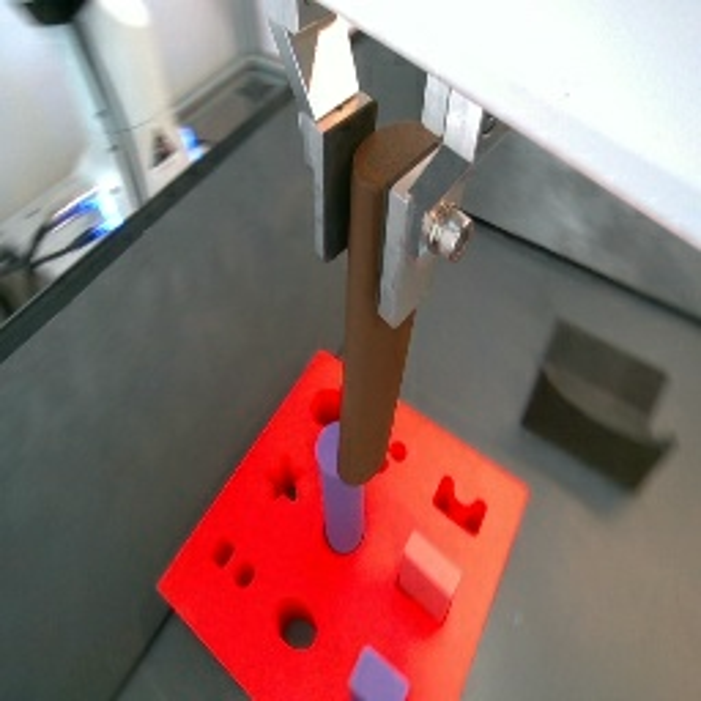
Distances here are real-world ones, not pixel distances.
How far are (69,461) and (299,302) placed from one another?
0.252 m

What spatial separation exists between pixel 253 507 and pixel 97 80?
410 millimetres

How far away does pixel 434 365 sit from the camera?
0.515 m

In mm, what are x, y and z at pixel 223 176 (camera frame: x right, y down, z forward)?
(-124, -139, 446)

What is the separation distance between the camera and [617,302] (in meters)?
0.555

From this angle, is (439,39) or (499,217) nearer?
(439,39)

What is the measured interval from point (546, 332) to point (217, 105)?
2.630 feet

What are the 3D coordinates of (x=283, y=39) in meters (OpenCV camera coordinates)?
(-0.016, -0.064, 0.115)

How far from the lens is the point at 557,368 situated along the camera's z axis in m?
0.498

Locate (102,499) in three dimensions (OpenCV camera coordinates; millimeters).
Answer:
(-202, 92, 359)

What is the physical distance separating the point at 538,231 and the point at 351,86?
1.803 feet

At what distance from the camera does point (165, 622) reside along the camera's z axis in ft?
1.258

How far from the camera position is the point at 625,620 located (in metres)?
0.371

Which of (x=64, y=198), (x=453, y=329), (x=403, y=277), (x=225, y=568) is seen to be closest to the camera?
(x=403, y=277)

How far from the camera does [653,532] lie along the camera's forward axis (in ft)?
1.335

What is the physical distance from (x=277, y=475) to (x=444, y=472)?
0.511 ft

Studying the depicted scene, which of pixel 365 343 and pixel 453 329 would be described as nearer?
pixel 365 343

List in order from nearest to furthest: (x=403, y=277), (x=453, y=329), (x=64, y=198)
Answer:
1. (x=403, y=277)
2. (x=453, y=329)
3. (x=64, y=198)

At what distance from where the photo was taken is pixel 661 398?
0.480 metres

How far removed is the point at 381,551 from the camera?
0.358 meters

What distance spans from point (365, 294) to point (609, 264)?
54.6 centimetres

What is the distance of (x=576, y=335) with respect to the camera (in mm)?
487

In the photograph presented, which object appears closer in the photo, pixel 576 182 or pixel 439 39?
pixel 439 39
